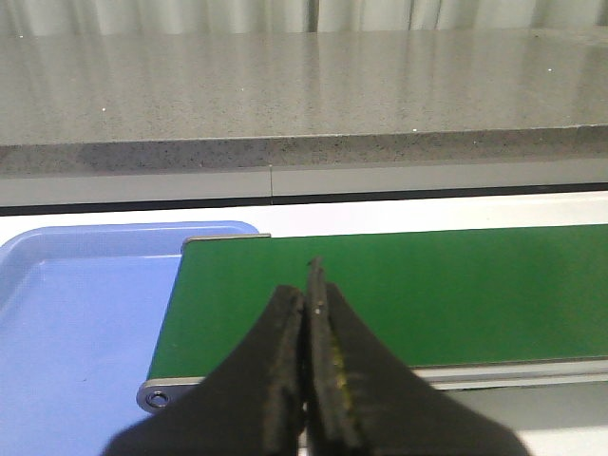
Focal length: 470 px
Which one's nearer, point (420, 23) or point (265, 295)? Tell me briefly.
Point (265, 295) is nearer the lens.
Which has the lower depth value, point (463, 150) or the belt at (399, 294)? Tell me briefly.
Should be the belt at (399, 294).
Which has the lower depth value, point (403, 176) or the blue tray at (77, 333)? Tell me briefly.
The blue tray at (77, 333) is in front.
What distance is point (365, 289) from the camera at in millimeters? Tell me briefly.
354mm.
distance camera point (484, 336)
(in millimeters) Tell me briefly.
314mm or so.
Could you estimate how far point (335, 433) is from the camera in millimeters? Tell me briefly.
57mm.
